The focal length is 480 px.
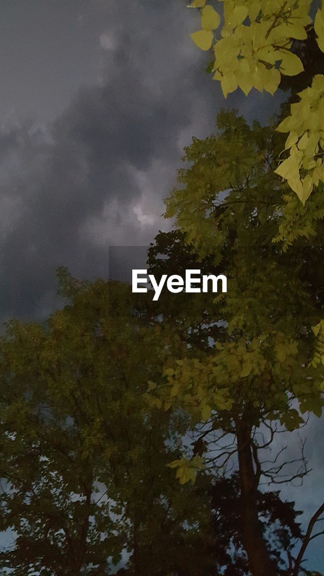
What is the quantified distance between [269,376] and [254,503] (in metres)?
5.36

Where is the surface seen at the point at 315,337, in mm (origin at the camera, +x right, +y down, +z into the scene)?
(1992, 638, 6261)

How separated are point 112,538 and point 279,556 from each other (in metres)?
3.66

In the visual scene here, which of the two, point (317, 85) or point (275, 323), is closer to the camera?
point (317, 85)

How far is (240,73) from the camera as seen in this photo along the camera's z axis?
5.07 feet

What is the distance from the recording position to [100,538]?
9.28 m

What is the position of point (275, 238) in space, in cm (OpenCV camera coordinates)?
(115, -50, 485)

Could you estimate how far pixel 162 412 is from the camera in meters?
9.67

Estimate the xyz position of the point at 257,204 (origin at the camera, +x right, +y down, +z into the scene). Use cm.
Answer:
(119, -103, 596)

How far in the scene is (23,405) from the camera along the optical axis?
8755mm

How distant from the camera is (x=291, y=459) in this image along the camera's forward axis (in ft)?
29.2

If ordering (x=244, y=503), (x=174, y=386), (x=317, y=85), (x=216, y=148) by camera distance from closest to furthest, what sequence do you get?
1. (x=317, y=85)
2. (x=174, y=386)
3. (x=216, y=148)
4. (x=244, y=503)

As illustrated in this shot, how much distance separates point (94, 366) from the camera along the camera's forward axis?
32.2ft

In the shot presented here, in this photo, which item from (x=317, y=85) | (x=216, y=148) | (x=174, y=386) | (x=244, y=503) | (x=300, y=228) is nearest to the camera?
(x=317, y=85)

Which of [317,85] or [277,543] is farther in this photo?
[277,543]

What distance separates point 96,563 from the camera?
9.13 m

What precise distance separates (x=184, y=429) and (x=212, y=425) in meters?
1.65

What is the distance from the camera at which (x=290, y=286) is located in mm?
6185

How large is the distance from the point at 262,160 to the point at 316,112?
17.5 ft

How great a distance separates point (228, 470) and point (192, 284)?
389 cm

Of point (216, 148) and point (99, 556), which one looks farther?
point (99, 556)

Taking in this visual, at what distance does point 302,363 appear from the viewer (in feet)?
14.5

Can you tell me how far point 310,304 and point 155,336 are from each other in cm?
333
